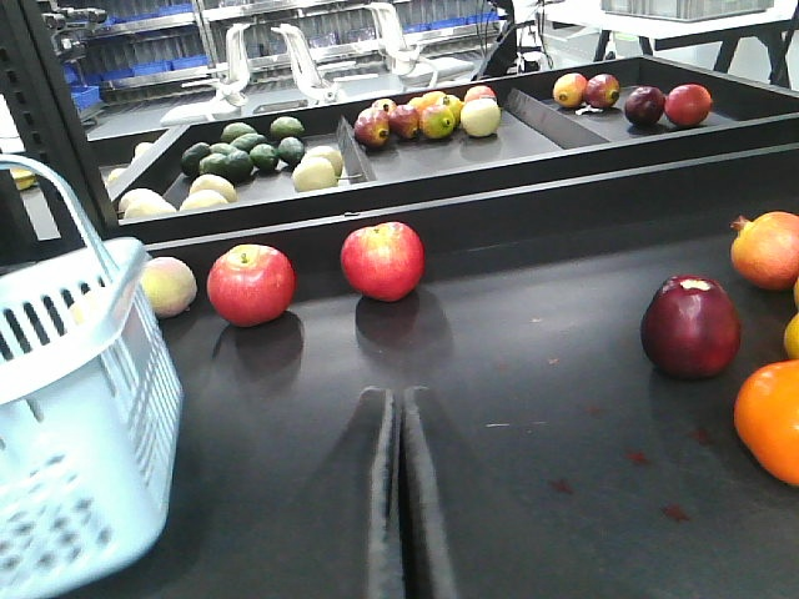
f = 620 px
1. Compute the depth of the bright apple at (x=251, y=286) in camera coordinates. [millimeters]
691 millimeters
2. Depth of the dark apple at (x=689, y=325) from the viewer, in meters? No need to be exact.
0.50 meters
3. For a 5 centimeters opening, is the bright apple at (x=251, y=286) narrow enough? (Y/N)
N
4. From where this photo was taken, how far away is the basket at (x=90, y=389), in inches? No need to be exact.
15 inches
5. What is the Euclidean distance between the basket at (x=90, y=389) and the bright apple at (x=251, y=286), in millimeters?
325 millimeters
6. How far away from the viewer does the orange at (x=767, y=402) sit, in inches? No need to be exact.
16 inches
